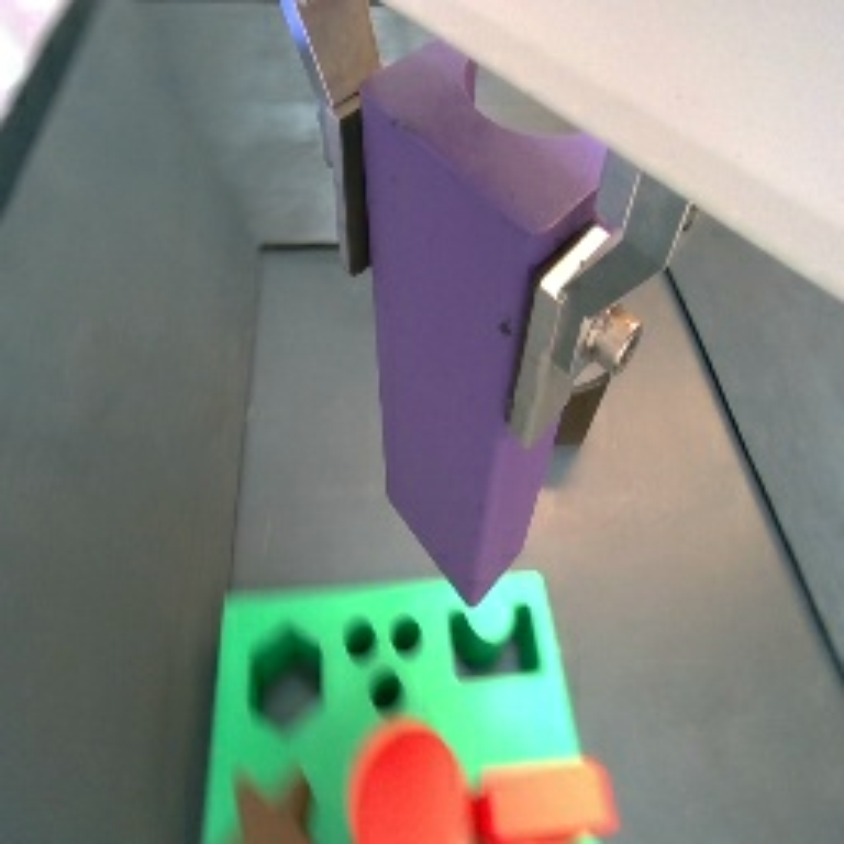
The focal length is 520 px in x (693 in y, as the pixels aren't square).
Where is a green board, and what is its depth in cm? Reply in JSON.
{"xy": [304, 677], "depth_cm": 38.0}
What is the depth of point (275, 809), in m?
0.259
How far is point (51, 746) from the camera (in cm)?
27.6
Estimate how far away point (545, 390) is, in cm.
13.4
